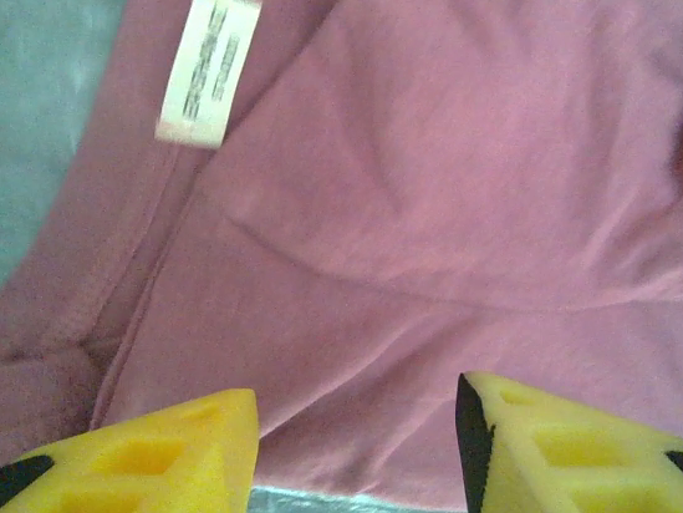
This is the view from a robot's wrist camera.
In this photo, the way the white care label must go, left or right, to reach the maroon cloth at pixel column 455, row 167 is right.
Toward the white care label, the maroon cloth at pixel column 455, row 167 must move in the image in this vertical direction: up.
